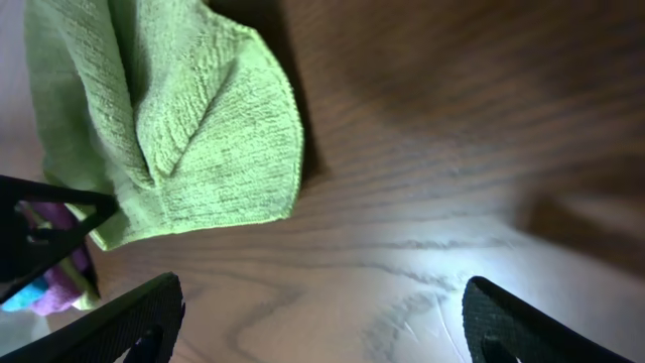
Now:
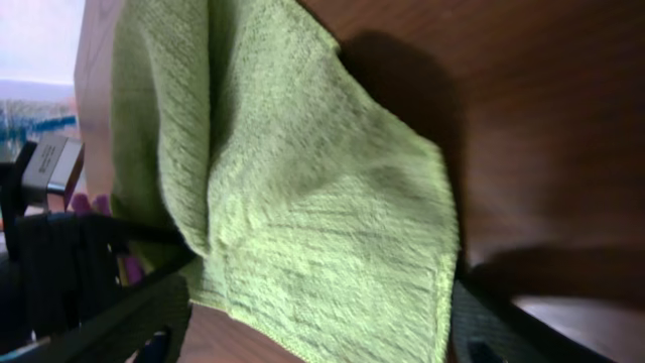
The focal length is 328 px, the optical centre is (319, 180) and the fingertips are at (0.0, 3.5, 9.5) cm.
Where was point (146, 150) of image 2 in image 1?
[72, 125]
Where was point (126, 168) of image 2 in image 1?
[54, 143]
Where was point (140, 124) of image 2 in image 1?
[63, 103]
